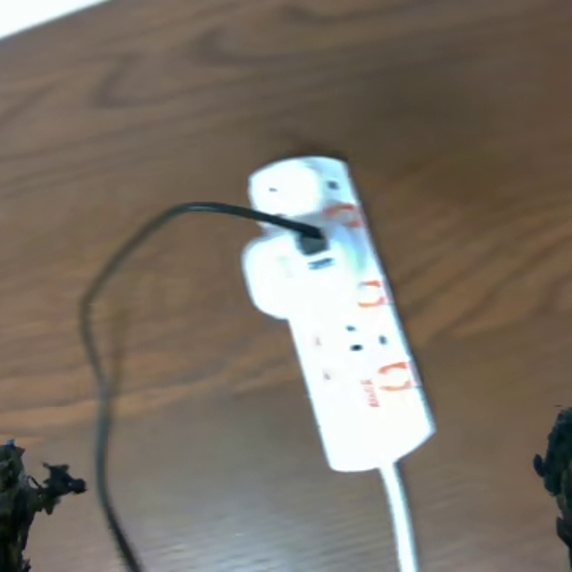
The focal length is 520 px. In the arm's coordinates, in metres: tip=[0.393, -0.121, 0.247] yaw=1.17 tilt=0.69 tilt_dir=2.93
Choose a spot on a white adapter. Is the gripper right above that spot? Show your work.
White adapter: pixel (320, 286)
Spot straight below the gripper: (327, 432)
Gap right in the picture: about -0.001 m
Gap up in the picture: about 0.084 m
Picture right, in the arm's axes = (cos(yaw), sin(yaw)) = (cos(1.17), sin(1.17)) = (0.390, 0.921)
Picture up, in the arm's axes = (-sin(yaw), cos(yaw)) = (-0.921, 0.390)
Move = gap right * picture right + gap up * picture up = -0.001 * (0.390, 0.921) + 0.084 * (-0.921, 0.390) = (-0.078, 0.032) m
Target = tip + move = (0.393, -0.121) + (-0.078, 0.032) = (0.315, -0.089) m
Length of the move = sqrt((-0.078)^2 + 0.032^2) = 0.084 m
Lined up (within 0.02 m)? 0.084 >= 0.02, so no
